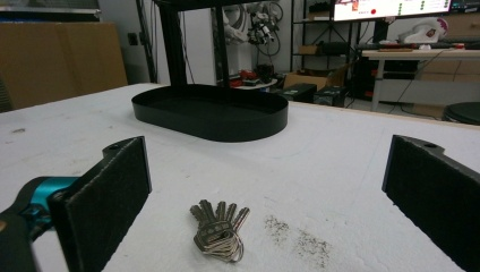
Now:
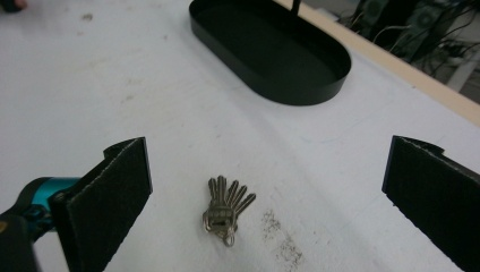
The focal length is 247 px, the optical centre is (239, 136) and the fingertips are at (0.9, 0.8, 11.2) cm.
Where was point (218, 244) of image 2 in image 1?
[223, 268]
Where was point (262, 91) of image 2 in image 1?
[219, 136]
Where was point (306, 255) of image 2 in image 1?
[330, 241]
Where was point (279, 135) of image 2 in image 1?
[249, 161]
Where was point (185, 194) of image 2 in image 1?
[164, 232]
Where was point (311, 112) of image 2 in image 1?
[271, 140]
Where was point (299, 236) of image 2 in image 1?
[313, 227]
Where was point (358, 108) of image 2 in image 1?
[308, 129]
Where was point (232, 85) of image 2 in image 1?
[188, 141]
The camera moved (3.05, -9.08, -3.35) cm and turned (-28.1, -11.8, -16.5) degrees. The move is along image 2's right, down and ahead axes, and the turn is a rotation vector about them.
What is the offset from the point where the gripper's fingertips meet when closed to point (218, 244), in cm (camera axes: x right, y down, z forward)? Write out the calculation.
Match in image 1: (223, 268)
Lens distortion: small
Corrected for the turn = (223, 268) rotated by (28.1, 11.8, 16.5) degrees = (257, 135)
Parallax in y = 135 − 244 = -109 px
Pixels from centre = 135 − 136 = -1 px
Depth = (focal length × move down − pixels from centre × move ahead) ÷ parallax = (247 × (-9.08) − (-1) × (-3.35)) ÷ (-109) = (-2242.76 − 3.35) ÷ (-109) = -2246.11 ÷ (-109) = 20.6 cm
Right of the camera = (x − centre x) × depth ÷ focal length = (218 − 239) × 20.6 ÷ 247 = -1.8 cm
Down from the camera = (y − centre y) × depth ÷ focal length = (244 − 136) × 20.6 ÷ 247 = 9.0 cm
Offset = (right, down, depth) − fingertips = (-1.8, 9.0, 20.6) − (0.9, 0.8, 11.2) = (-2.7, 8.2, 9.4) cm
Between the fingers? no
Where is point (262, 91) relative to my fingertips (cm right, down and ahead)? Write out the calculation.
Match in image 1: (219, 136)
Lens distortion: small
Corrected for the turn = (219, 136) rotated by (28.1, 11.8, 16.5) degrees = (292, 6)
Parallax in y = 6 − 91 = -85 px
Pixels from centre = 6 − 136 = -130 px
Depth = (focal length × move down − pixels from centre × move ahead) ÷ parallax = (247 × (-9.08) − (-130) × (-3.35)) ÷ (-85) = (-2242.76 − 435.5) ÷ (-85) = -2678.26 ÷ (-85) = 31.5 cm
Right of the camera = (x − centre x) × depth ÷ focal length = (262 − 239) × 31.5 ÷ 247 = 2.9 cm
Down from the camera = (y − centre y) × depth ÷ focal length = (91 − 136) × 31.5 ÷ 247 = -5.7 cm
Offset = (right, down, depth) − fingertips = (2.9, -5.7, 31.5) − (0.9, 0.8, 11.2) = (2.0, -6.5, 20.3) cm
Between the fingers? no
